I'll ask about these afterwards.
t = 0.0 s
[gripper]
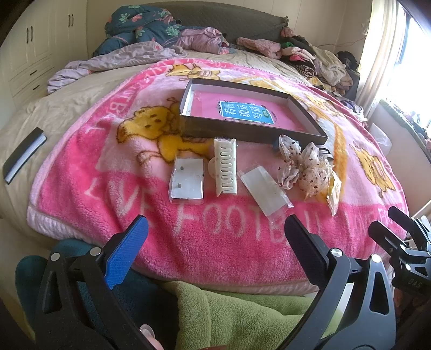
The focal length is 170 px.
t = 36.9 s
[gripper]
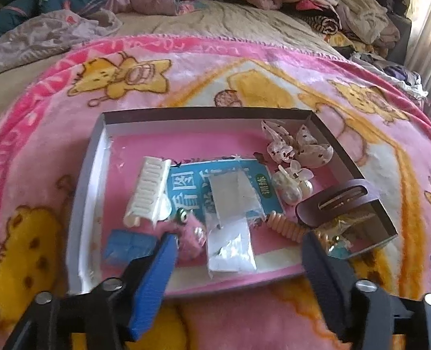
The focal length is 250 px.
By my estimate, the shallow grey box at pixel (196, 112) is 320 mm from the camera.
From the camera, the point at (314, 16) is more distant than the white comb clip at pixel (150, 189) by 1063 mm.
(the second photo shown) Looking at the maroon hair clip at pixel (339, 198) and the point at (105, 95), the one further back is the point at (105, 95).
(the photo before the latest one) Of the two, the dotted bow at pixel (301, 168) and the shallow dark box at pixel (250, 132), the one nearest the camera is the dotted bow.
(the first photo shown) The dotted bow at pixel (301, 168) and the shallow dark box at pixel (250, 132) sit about 105 mm from each other.
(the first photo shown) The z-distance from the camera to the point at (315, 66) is 1292 mm.
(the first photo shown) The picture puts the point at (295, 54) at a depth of 1254 mm.
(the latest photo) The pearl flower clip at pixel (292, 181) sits 252 mm from the camera.
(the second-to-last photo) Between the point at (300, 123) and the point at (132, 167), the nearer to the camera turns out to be the point at (132, 167).
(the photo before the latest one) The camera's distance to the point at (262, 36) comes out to 1455 mm.
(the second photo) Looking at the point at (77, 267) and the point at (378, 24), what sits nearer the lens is the point at (77, 267).
